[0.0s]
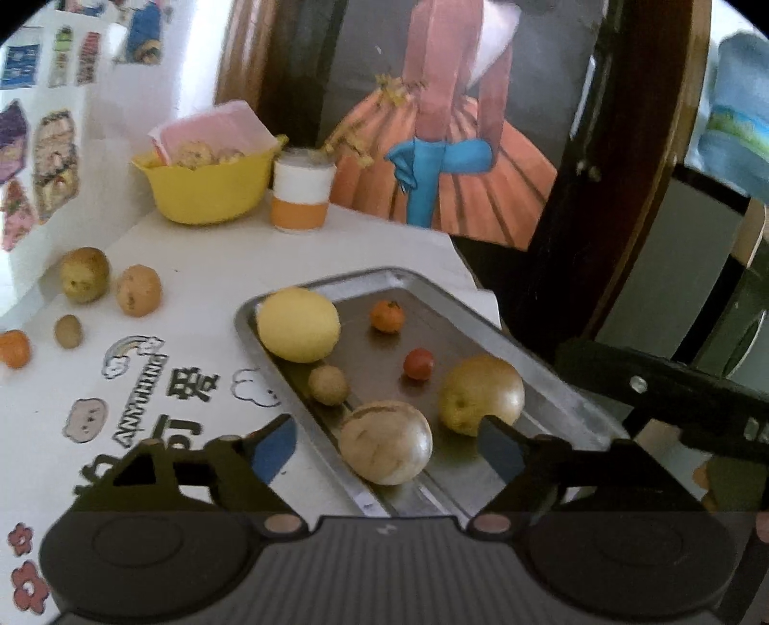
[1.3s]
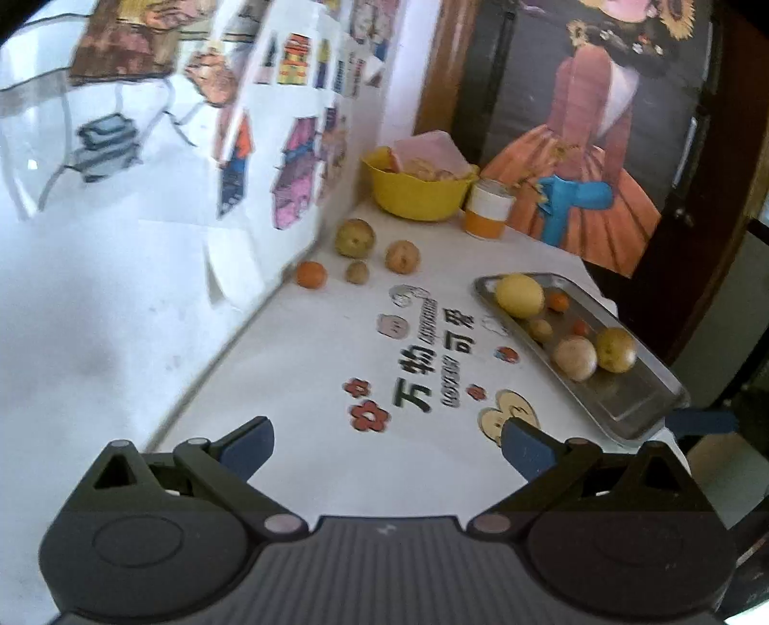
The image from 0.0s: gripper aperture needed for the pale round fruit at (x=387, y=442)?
About 51 mm across.
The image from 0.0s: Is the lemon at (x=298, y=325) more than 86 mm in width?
nope
